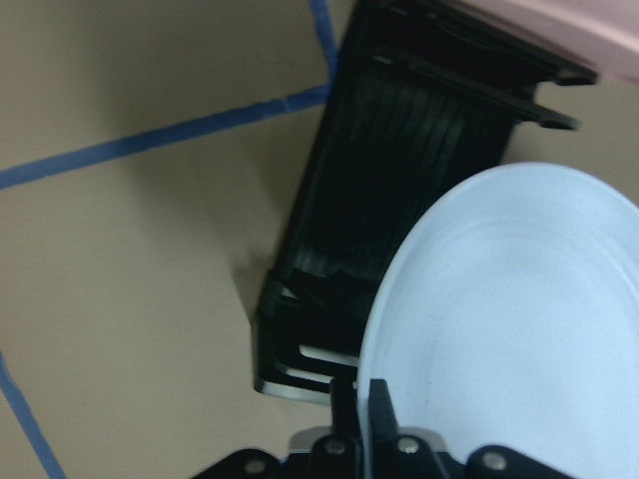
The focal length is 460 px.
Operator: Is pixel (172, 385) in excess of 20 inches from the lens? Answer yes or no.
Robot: No
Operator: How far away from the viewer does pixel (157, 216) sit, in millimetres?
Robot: 265
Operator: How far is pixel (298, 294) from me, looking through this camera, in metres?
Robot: 0.271
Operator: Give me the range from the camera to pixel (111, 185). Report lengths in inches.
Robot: 10.1
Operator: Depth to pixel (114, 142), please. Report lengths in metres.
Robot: 0.252
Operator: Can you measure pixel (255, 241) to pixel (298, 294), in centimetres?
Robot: 4.2
